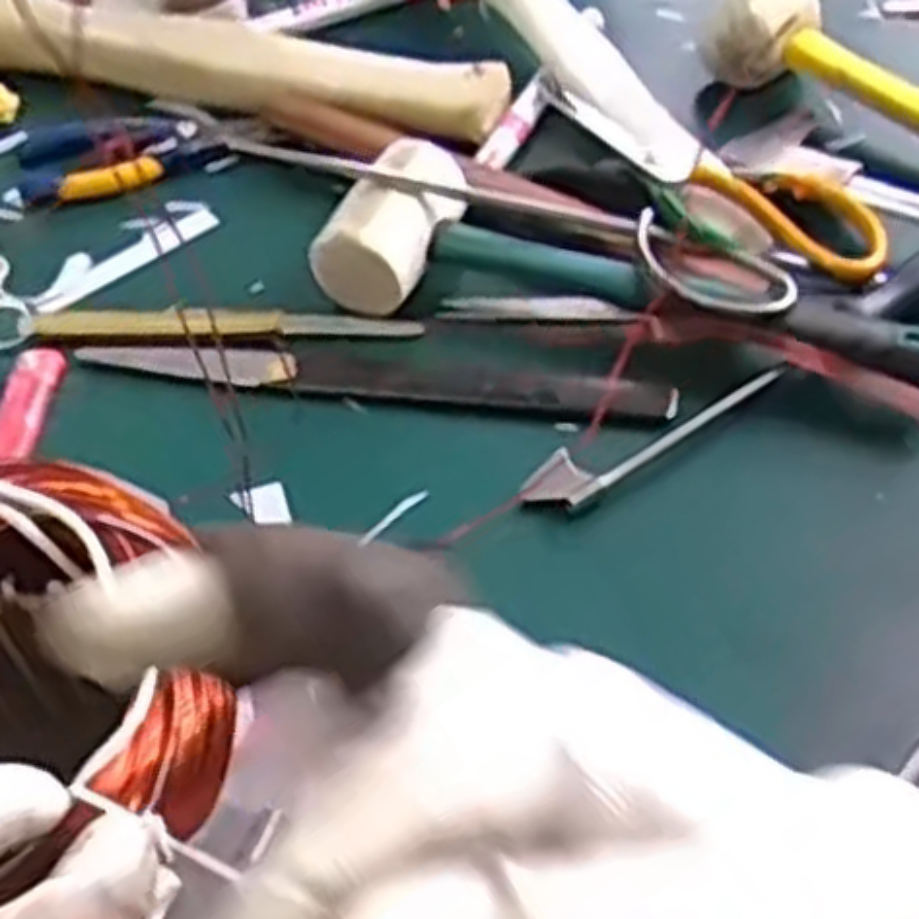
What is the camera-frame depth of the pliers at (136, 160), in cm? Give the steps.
Edge pixels: (20, 170), (230, 146)
True span parallel to the image plane ~ 10.9 cm
Span in pixels = sqrt((230 - 20)**2 + (170 - 146)**2) = 211 px
Focal length ~ 1340 px
Depth = focal length * true span / span in pixels = 1340 * 10.9 / 211 = 69.2 cm
